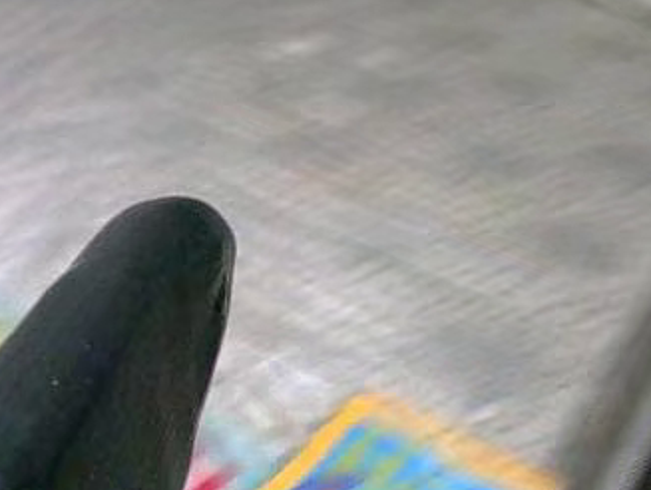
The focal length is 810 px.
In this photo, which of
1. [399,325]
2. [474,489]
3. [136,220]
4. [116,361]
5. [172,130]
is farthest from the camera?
[172,130]

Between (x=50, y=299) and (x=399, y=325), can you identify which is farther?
(x=399, y=325)

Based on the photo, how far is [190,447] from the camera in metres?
0.093

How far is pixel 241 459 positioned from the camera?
551 mm

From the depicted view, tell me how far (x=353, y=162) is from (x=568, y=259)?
238 millimetres

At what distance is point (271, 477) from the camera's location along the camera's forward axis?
0.537 meters

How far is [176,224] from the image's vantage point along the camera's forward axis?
0.093m

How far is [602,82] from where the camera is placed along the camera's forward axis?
872 mm

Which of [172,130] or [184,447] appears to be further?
[172,130]

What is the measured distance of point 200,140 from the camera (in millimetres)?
848

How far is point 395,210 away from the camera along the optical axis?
28.69 inches

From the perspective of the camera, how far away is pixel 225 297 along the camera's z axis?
10.4 cm

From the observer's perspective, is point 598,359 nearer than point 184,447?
No

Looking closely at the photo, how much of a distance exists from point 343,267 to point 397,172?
0.142m

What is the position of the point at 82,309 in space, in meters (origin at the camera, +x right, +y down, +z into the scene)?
(-0.021, 0.006, 0.076)

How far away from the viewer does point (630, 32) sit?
0.963 meters

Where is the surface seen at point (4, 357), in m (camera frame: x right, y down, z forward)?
(-0.026, 0.009, 0.072)

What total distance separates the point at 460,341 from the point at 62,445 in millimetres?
557

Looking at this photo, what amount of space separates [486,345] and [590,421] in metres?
0.095

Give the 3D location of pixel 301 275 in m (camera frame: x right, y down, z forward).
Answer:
(-0.017, 0.025, 0.676)

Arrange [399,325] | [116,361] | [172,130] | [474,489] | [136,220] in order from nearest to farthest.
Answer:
1. [116,361]
2. [136,220]
3. [474,489]
4. [399,325]
5. [172,130]

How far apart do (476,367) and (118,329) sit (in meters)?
0.533

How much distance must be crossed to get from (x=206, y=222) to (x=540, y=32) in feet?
3.155
